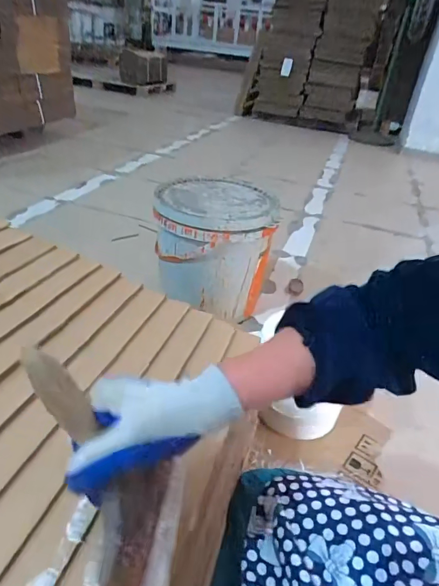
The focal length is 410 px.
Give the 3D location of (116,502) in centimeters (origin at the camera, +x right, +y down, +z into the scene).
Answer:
(-7.2, 14.6, 28.4)

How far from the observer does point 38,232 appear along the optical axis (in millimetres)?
1477

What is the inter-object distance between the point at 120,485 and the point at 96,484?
0.72 inches

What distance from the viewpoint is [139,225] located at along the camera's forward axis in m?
1.565

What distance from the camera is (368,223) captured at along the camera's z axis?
1946mm

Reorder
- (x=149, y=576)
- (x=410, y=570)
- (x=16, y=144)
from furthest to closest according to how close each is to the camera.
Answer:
1. (x=16, y=144)
2. (x=410, y=570)
3. (x=149, y=576)

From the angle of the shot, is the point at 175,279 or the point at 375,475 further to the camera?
the point at 175,279

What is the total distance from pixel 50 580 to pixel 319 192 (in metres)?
2.028

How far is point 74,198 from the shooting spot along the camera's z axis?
5.804ft

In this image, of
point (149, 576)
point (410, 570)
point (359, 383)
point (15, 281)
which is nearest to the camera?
point (149, 576)

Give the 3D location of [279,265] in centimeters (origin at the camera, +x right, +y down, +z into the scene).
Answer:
(21.1, -9.8, 142.9)

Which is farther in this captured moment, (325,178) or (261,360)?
(325,178)

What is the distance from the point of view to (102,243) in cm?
152.7

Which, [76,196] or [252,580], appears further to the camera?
[76,196]

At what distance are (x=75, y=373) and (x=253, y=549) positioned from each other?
0.982 ft

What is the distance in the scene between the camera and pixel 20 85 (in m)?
1.858

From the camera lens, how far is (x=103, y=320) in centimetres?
53.8

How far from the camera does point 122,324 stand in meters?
0.539

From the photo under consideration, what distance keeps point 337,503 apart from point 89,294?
0.413 metres

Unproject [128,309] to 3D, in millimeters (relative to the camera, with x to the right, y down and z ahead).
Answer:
(-125, 23, 558)

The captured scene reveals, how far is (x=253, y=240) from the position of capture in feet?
3.320

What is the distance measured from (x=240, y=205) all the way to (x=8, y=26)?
1.390m

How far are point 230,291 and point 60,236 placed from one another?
2.471ft
